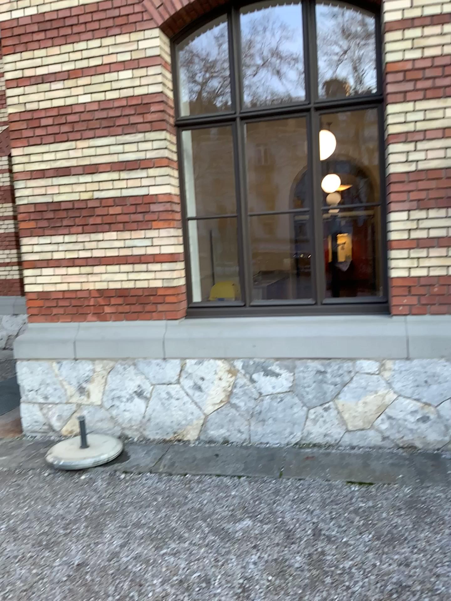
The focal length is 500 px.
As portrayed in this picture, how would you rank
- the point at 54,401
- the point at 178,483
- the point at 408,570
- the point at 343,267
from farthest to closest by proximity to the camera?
the point at 54,401 > the point at 343,267 > the point at 178,483 > the point at 408,570

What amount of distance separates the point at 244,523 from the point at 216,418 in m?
1.23

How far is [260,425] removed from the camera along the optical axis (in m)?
4.01

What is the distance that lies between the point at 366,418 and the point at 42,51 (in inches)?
158

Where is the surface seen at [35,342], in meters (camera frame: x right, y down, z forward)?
(-1.68, 0.43, 4.40)

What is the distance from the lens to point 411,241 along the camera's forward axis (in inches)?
146

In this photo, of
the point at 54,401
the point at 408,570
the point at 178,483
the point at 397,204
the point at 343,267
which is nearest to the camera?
the point at 408,570

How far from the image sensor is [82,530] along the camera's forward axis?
294 centimetres

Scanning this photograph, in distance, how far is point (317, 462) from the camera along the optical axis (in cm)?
362

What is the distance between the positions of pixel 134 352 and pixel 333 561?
2298mm

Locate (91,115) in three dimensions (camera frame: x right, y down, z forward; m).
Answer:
(-1.12, -1.51, 4.18)

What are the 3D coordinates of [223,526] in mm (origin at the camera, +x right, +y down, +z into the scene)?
(-8, 1354, 2902)

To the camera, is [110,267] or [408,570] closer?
[408,570]

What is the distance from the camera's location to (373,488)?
320 cm

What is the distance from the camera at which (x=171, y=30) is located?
4023 millimetres

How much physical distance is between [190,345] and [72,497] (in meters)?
1.41

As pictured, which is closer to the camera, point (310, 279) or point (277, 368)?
point (277, 368)

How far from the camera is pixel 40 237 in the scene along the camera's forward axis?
14.4 ft

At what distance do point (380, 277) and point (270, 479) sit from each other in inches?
68.3

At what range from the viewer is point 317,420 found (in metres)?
3.89

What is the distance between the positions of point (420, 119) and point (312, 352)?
1880mm

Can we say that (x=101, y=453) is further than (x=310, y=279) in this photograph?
No

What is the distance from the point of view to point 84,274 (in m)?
4.34
